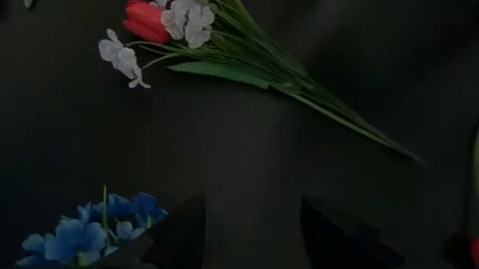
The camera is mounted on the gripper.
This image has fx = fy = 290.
Along the tool's pointing axis, how far past the tip is the stem at x=478, y=146? In meters, please. 0.226
Does the stem at x=478, y=146 lie on the left-hand or right-hand side of the gripper? right
The distance from the gripper fingertips to the red tulip at x=143, y=23 is what? In meters, please. 0.233
